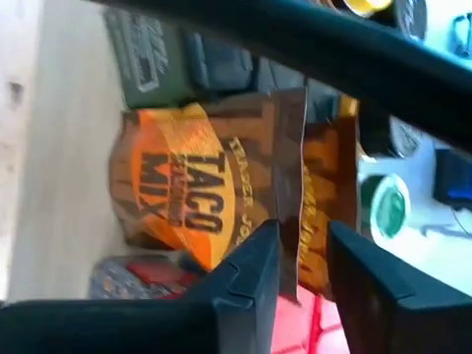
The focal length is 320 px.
Prompt: Tool tip moves 0.009m along its heading. Still short of the taco packet at (190, 187) afterwards? (yes/no)
Response: Yes.

Prompt: hmm, the taco packet at (190, 187)... left of my hand or right?
Response: Left.

